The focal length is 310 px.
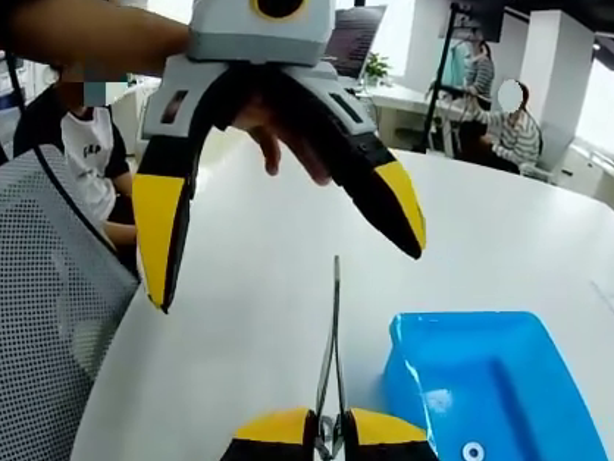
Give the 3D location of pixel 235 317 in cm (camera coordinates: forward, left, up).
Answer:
(23.7, 5.8, -6.8)

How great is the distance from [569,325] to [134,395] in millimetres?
414

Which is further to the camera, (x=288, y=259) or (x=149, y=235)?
(x=288, y=259)

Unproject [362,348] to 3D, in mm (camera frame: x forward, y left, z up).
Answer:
(218, -41, -88)

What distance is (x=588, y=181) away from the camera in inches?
81.97

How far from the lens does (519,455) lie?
12.9 centimetres

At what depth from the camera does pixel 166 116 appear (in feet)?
0.40

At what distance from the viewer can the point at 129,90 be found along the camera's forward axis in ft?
8.73

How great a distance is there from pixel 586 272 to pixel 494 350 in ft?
1.03

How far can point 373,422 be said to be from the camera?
87 mm

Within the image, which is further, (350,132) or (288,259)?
(288,259)

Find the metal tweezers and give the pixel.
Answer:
(332, 339)

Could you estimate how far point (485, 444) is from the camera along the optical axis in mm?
141

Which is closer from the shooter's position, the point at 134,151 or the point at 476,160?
the point at 476,160

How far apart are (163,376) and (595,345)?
416 millimetres

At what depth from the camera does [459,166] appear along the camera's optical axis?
0.66 m

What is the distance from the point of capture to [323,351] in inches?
8.42

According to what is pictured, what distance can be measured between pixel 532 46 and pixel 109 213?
486.1 centimetres
